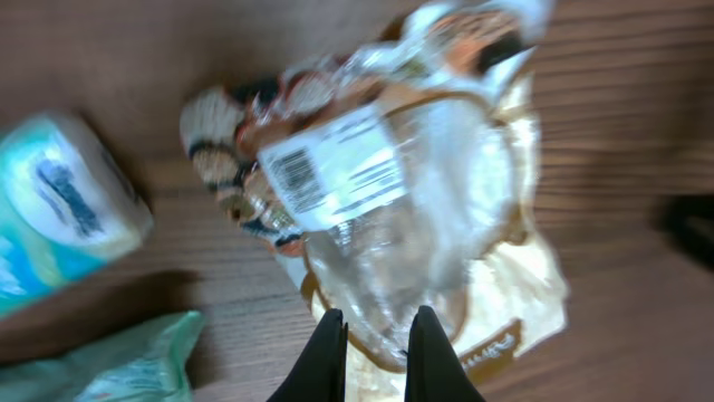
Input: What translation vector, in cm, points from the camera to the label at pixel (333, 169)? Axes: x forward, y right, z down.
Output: (15.0, -1.0, -1.4)
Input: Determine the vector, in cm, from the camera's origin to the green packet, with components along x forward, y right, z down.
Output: (14.8, -9.6, 6.9)
